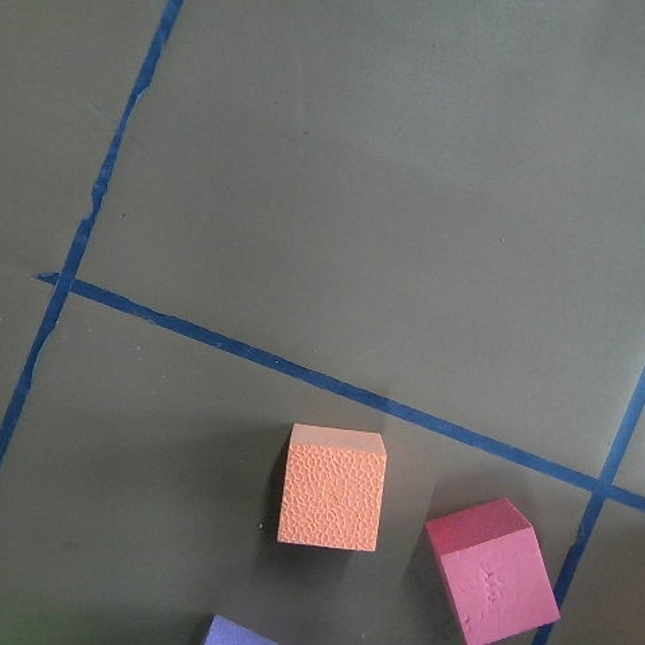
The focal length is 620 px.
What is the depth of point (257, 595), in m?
0.431
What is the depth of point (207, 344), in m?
0.425
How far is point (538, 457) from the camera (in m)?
0.432
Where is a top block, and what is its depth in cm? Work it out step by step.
Location: (335, 466)
Edge pixels: (326, 545), (340, 429)
Span in pixels = sqrt((340 - 326)^2 + (545 - 429)^2) = 117 px
True span ≈ 7.3 cm
Depth = focal length * true span / span in pixels = 620 * 7.3 / 117 = 38.7 cm
